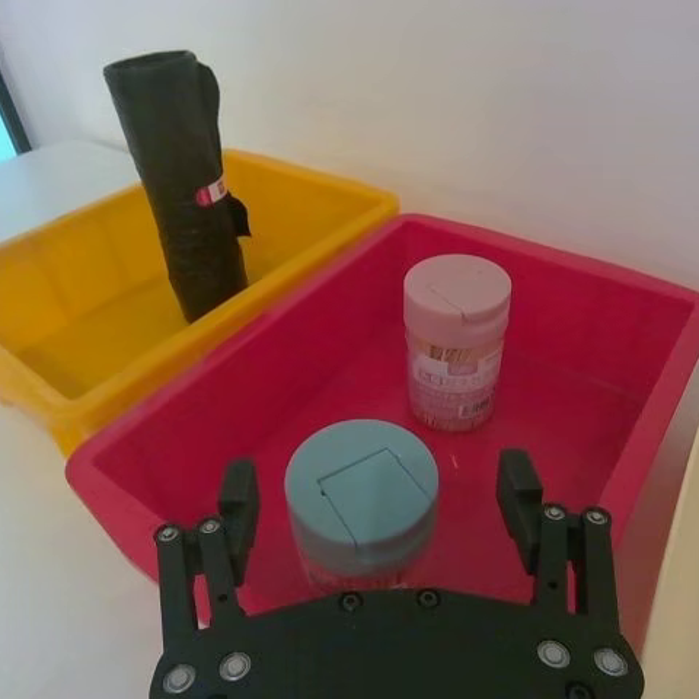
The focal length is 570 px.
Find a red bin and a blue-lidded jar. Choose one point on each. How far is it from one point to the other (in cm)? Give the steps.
Red bin: at (647, 423), depth: about 21.0 cm
Blue-lidded jar: at (363, 503), depth: about 17.3 cm
Gap across the image: about 10.7 cm
Depth gap = 21.0 - 17.3 = 3.7 cm
Straight-line distance = sqrt(gap across the image^2 + depth gap^2) = sqrt(10.7^2 + 3.7^2) = 11.3 cm
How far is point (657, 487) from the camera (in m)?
0.270
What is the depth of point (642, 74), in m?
0.282
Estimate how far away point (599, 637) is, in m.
0.104
